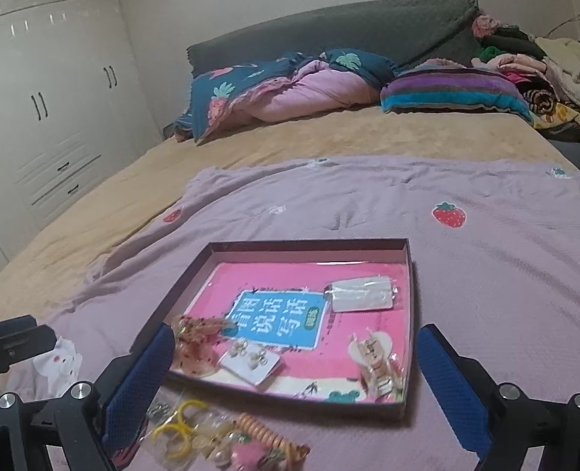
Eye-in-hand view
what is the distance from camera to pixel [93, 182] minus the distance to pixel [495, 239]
1.74 m

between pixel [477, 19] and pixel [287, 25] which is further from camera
pixel [287, 25]

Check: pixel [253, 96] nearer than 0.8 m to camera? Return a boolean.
false

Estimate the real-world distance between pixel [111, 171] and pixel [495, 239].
2.71 m

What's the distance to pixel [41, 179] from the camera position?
1.65 m

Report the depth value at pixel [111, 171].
2.27 m

